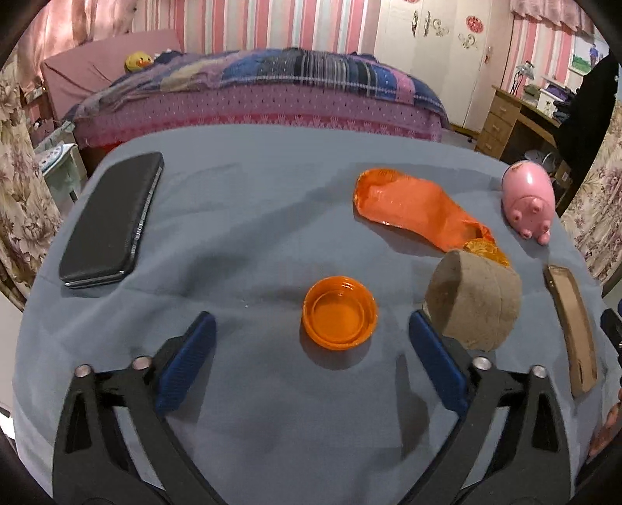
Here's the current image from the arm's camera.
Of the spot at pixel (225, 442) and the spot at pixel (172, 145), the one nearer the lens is the spot at pixel (225, 442).
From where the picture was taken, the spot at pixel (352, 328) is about 12.1 cm away.
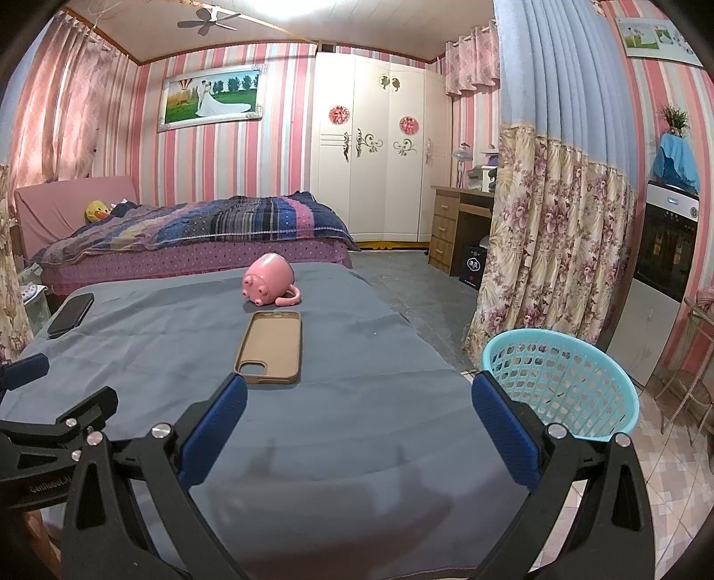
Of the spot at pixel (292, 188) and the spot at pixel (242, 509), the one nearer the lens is the spot at pixel (242, 509).
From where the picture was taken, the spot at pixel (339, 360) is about 32.2 cm away.
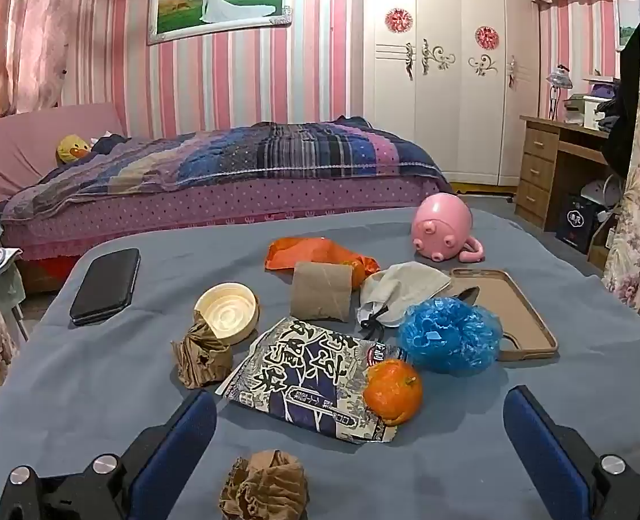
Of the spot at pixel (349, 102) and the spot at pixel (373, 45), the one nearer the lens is the spot at pixel (373, 45).
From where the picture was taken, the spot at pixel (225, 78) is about 281.2 cm away.
